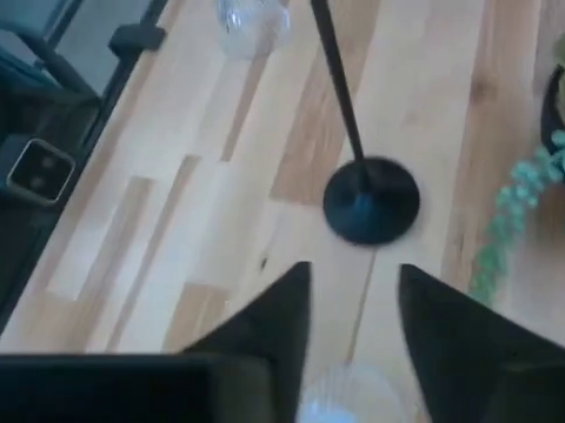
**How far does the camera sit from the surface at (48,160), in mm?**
Around 332 mm

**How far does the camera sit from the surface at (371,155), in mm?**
Around 282 mm

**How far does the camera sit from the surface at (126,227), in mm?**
Around 325 mm

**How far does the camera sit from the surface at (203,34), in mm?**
Around 383 mm

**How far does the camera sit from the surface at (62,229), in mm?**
Around 344 mm

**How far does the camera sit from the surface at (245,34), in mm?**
Around 344 mm

